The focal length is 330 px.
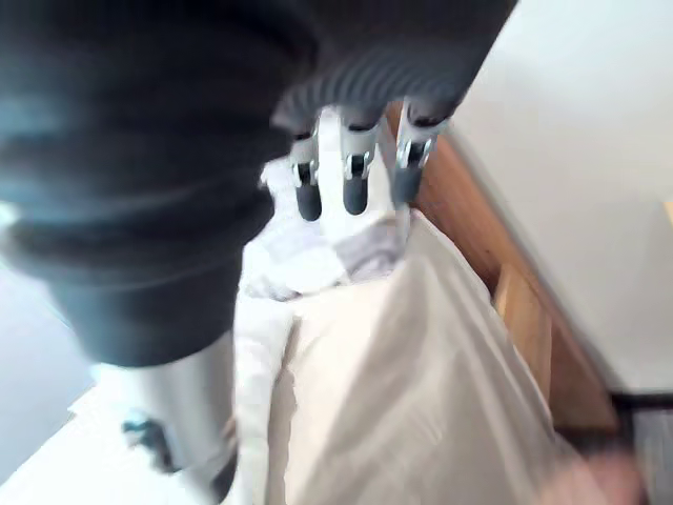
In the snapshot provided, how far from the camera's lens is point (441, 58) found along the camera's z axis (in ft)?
0.233

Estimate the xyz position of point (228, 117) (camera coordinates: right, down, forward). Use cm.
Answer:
(-1.5, -2.4, 5.3)

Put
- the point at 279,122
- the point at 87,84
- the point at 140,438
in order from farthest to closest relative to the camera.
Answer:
the point at 140,438 > the point at 279,122 > the point at 87,84

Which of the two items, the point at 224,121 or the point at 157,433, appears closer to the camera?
the point at 224,121

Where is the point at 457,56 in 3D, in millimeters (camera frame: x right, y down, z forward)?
(30, -46, 72)

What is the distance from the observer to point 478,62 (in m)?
0.077

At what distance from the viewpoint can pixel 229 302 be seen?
8.2 cm

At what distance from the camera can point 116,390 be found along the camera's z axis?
0.080 m

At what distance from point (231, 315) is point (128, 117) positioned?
0.053 meters

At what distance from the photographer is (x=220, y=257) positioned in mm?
67

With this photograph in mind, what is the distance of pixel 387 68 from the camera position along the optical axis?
69mm

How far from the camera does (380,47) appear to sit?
0.063 meters

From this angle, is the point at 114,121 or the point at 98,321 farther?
the point at 98,321

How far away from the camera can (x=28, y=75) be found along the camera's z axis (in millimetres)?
39

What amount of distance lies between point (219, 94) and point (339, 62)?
0.088ft

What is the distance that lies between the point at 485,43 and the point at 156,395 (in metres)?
0.109

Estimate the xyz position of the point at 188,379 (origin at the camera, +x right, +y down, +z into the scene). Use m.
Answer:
(-0.032, 0.027, 0.081)

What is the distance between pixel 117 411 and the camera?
84 mm

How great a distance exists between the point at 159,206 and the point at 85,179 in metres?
0.010

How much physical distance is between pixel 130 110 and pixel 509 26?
543mm

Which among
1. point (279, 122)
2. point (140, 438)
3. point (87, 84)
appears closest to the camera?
point (87, 84)

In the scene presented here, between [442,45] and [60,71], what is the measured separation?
6.6 centimetres

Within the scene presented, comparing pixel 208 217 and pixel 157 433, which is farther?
pixel 157 433
